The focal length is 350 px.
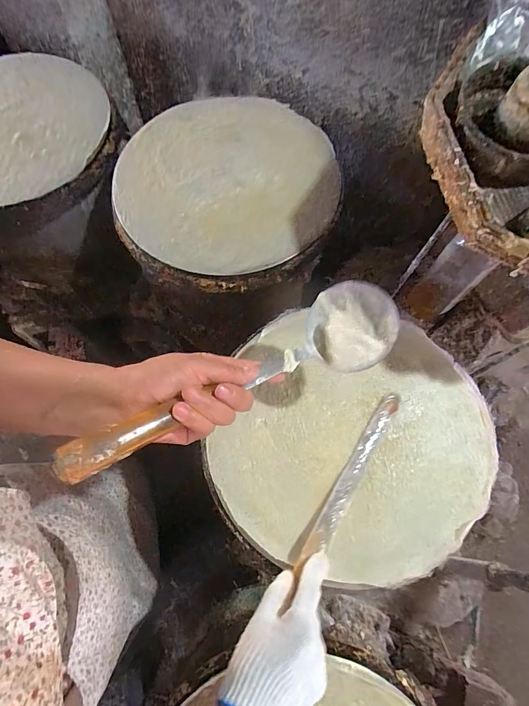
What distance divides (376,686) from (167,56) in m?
1.25

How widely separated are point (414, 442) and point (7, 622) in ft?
1.53

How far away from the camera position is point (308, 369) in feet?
1.68

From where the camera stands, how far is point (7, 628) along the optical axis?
19.1cm

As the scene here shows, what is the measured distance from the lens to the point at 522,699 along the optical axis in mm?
1040

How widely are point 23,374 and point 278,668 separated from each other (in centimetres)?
34.5

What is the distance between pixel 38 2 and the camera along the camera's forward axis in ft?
2.77

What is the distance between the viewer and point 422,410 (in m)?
0.49

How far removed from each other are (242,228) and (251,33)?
1.406ft

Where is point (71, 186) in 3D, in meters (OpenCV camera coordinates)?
(-0.357, -0.291, 0.677)

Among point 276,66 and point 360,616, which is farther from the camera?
point 276,66

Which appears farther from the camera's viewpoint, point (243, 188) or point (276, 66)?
point (276, 66)

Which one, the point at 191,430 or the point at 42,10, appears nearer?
the point at 191,430

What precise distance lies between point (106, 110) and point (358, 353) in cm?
70.9

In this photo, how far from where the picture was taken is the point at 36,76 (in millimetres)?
781

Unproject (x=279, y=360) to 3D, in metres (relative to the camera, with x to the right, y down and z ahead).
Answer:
(0.013, 0.014, 0.362)

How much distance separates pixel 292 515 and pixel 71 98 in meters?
0.89

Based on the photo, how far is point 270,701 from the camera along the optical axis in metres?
0.27

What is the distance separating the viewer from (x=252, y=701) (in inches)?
10.59

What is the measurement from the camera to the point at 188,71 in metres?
0.92

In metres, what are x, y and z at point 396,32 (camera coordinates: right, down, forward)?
(0.205, -0.491, 0.653)

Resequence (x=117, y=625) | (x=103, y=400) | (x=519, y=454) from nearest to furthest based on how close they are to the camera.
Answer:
(x=103, y=400) → (x=117, y=625) → (x=519, y=454)

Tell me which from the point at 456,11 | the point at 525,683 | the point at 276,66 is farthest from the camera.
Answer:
the point at 525,683
